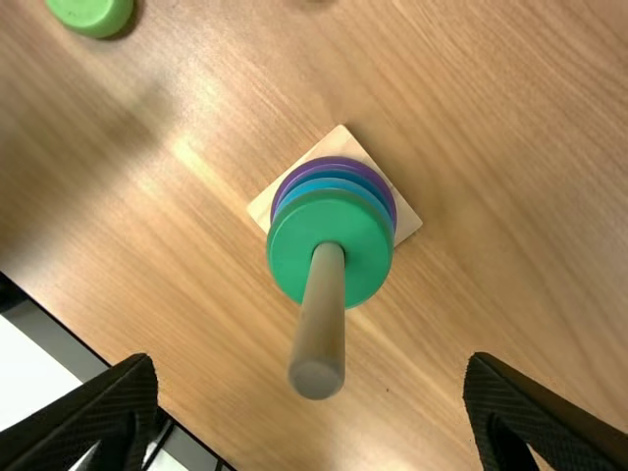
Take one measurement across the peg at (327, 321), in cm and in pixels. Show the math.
True span ~ 1.3 cm
Endpoints: (298, 321), (344, 321)
Span in the image = 344 - 298 = 46 px
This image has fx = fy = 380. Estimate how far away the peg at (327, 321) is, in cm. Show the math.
Distance from the camera = focal length * true span / span in the image = 380 * 1.3 / 46 = 10.7 cm
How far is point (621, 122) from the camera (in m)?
0.237
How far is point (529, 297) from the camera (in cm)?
27.5
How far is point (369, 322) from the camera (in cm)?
29.0
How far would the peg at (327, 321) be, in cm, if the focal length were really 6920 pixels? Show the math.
Distance from the camera = focal length * true span / span in the image = 6920 * 1.3 / 46 = 195.6 cm
